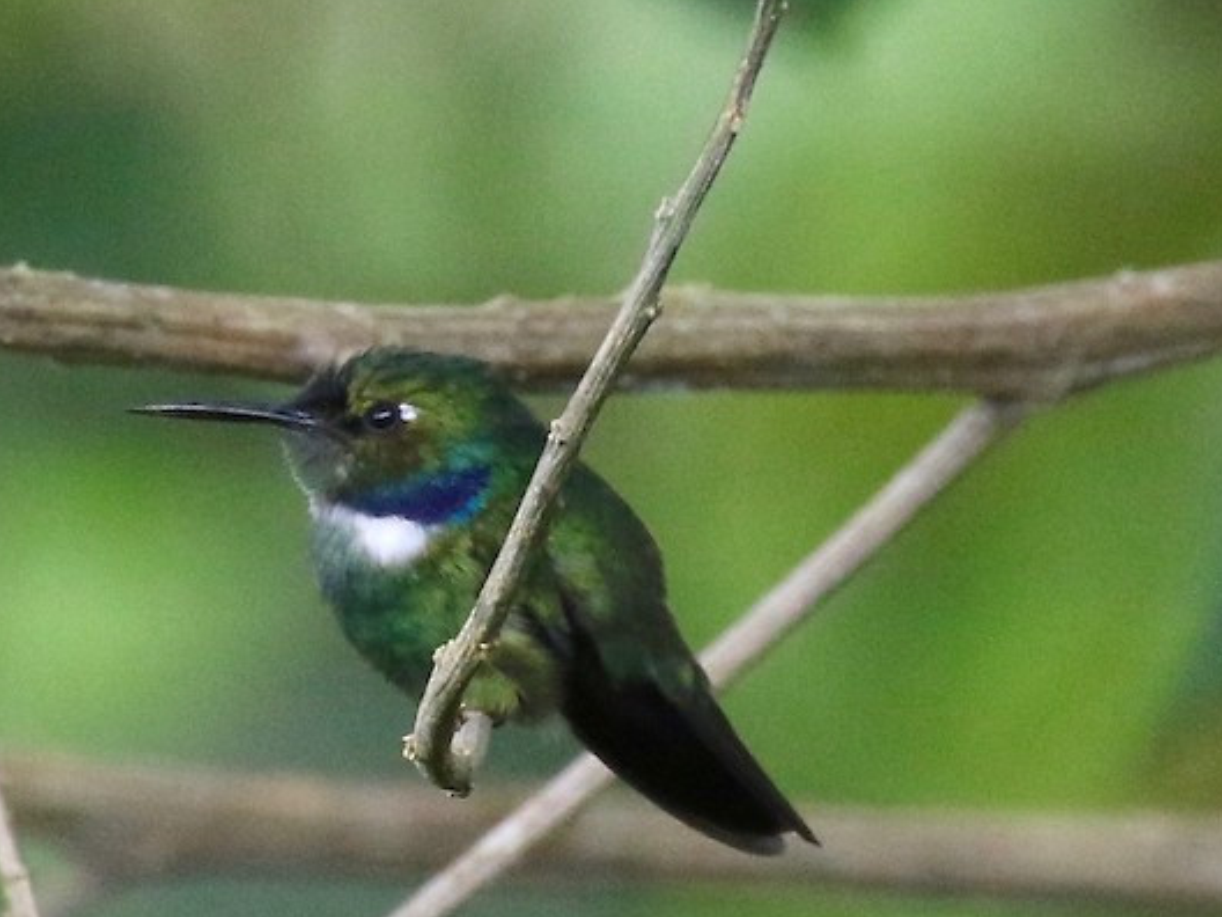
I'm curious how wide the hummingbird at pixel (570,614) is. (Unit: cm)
Maybe 2.6 centimetres.
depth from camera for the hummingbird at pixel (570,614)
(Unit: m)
0.456 metres or so.
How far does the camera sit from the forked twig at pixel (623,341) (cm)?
40.6 centimetres, roughly.
